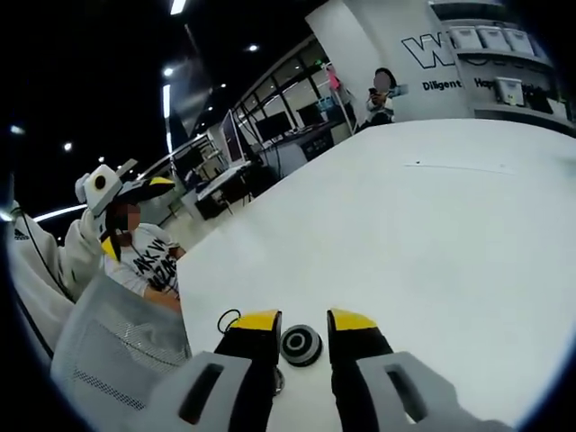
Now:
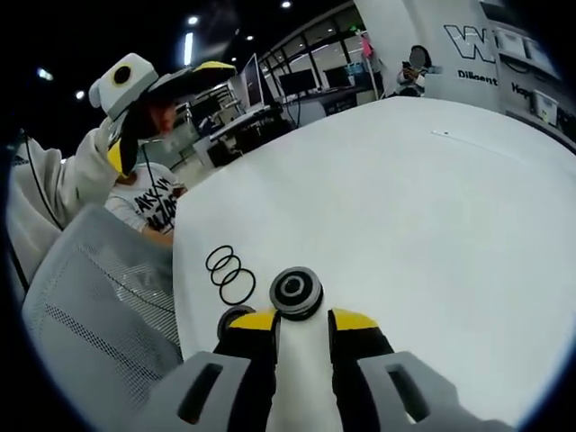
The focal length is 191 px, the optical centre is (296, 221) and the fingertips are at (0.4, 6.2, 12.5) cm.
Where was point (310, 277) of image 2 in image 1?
[310, 333]
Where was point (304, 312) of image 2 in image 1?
[306, 361]
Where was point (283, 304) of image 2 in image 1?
[288, 355]
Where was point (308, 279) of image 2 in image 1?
[308, 335]
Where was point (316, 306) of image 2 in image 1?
[316, 355]
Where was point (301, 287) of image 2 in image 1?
[302, 342]
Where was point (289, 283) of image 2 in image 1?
[293, 340]
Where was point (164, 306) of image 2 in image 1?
[176, 362]
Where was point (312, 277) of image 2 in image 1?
[312, 333]
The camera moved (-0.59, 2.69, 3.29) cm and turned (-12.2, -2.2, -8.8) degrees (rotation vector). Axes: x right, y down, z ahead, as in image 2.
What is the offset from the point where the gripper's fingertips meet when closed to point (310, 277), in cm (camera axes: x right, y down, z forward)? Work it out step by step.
Same point in image 1: (310, 333)
Lens distortion: too large to triangulate
Depth by eye ≈ 14.3 cm
Right of the camera ≈ 1.1 cm
Down from the camera ≈ 4.4 cm
Offset = (right, down, depth) - fingertips = (1.1, 4.4, 14.3) - (0.4, 6.2, 12.5) = (0.7, -1.8, 1.8) cm
Would the fingertips close on that exact spot? no
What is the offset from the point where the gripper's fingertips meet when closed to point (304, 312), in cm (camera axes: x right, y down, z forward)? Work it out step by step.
Same point in image 1: (306, 361)
Lens distortion: too large to triangulate
Depth by eye ≈ 13.1 cm
Right of the camera ≈ 0.6 cm
Down from the camera ≈ 6.8 cm
Offset = (right, down, depth) - fingertips = (0.6, 6.8, 13.1) - (0.4, 6.2, 12.5) = (0.2, 0.6, 0.6) cm
Would the fingertips close on that exact spot? maybe
